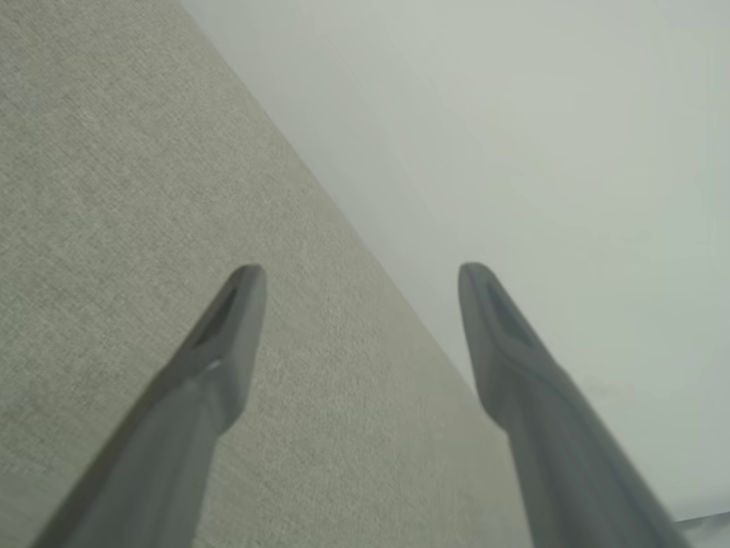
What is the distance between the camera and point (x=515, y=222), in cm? 68.1 cm.
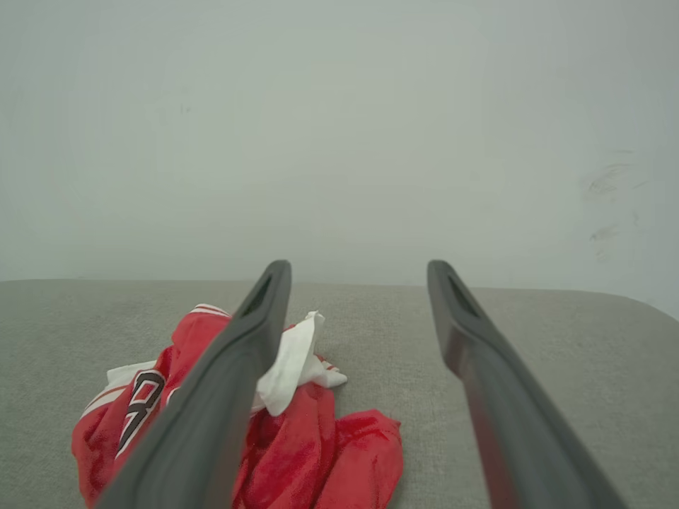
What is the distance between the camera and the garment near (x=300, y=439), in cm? 20.5 cm.
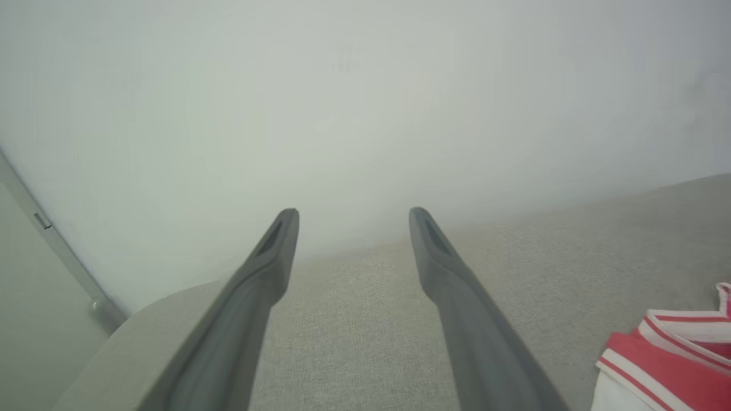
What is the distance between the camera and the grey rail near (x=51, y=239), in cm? 54.2 cm.
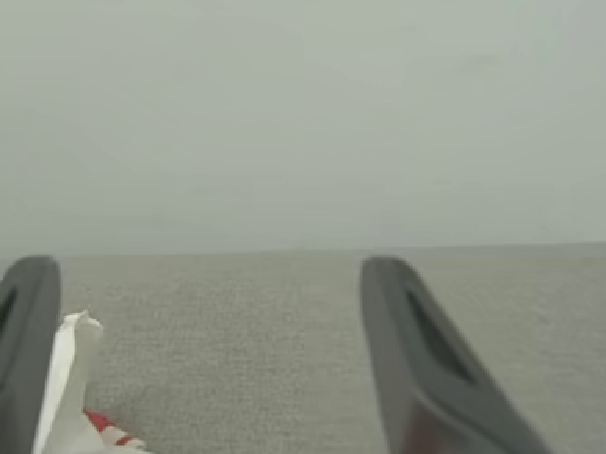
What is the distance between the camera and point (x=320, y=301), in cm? 41.2 cm.
